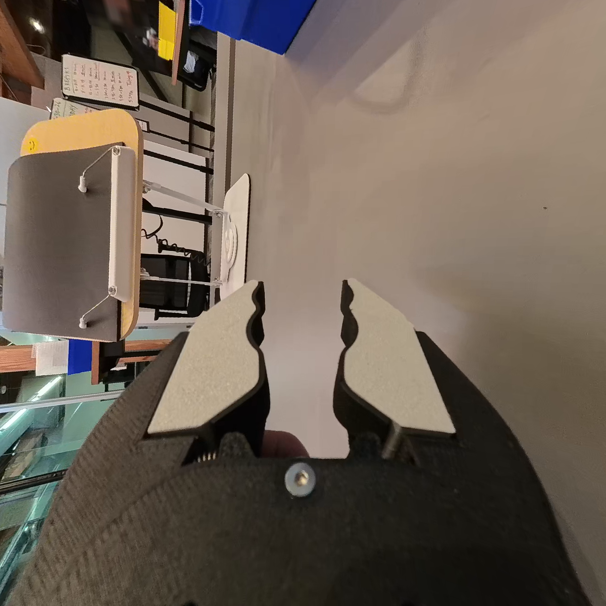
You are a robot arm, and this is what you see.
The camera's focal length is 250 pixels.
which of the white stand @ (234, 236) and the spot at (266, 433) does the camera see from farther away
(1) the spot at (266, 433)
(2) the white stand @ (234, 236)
2
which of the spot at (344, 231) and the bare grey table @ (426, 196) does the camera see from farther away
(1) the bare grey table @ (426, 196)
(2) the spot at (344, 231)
2
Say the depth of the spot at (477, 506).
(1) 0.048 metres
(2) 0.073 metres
1
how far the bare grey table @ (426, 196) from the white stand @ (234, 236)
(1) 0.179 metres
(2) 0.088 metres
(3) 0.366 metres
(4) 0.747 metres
3
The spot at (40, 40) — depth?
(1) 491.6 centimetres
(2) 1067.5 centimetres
1
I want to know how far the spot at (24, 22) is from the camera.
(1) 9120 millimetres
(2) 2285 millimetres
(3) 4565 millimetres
3
